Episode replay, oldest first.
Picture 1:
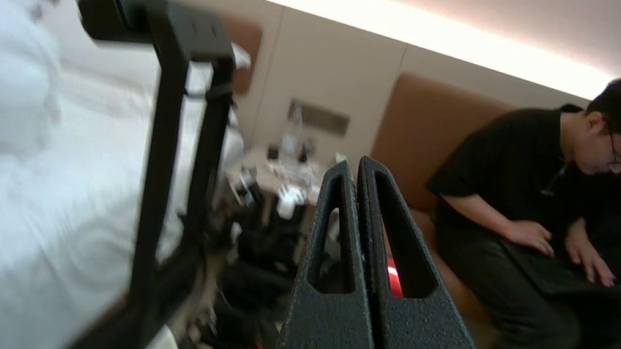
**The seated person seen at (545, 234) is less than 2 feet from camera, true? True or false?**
False

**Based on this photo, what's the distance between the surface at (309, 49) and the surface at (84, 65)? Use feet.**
2.8 feet

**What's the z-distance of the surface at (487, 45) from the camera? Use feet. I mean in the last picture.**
5.4 feet

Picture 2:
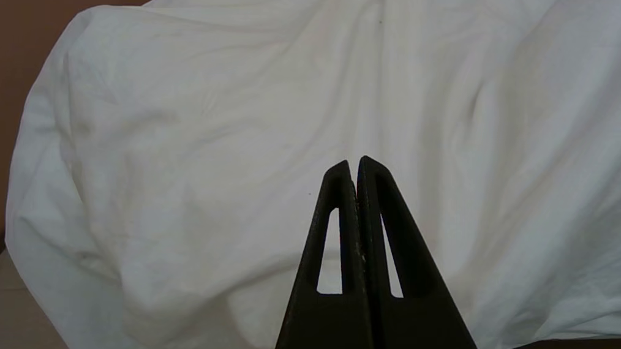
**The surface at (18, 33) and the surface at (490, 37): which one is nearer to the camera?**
The surface at (490, 37)

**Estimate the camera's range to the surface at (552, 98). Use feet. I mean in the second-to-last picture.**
5.4 feet

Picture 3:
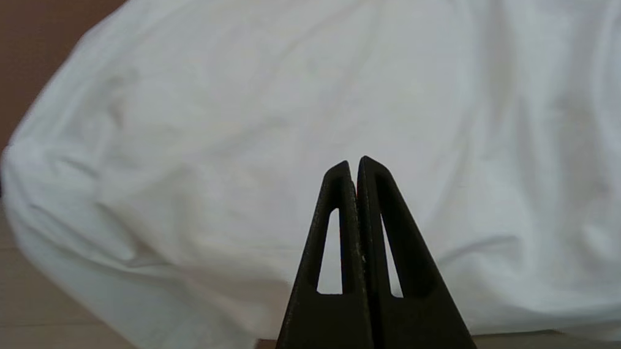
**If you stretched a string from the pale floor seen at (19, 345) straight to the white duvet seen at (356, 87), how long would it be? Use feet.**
2.9 feet

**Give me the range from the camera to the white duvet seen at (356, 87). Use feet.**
0.9 feet

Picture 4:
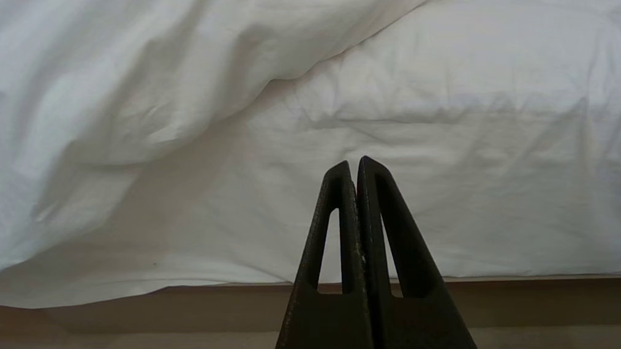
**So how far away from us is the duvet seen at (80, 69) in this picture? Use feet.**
0.8 feet

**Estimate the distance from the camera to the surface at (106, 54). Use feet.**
0.9 feet

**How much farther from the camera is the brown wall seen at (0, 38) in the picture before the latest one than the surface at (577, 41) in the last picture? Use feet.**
2.6 feet

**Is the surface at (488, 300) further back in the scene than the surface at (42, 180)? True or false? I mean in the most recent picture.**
True

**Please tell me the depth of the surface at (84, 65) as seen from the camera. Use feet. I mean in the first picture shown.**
4.8 feet

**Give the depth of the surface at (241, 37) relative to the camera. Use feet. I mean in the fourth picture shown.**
1.0 feet

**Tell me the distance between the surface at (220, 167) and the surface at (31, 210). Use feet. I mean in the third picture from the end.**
0.8 feet

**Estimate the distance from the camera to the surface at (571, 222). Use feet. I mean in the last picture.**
1.4 feet

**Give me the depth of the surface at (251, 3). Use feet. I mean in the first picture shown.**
5.6 feet

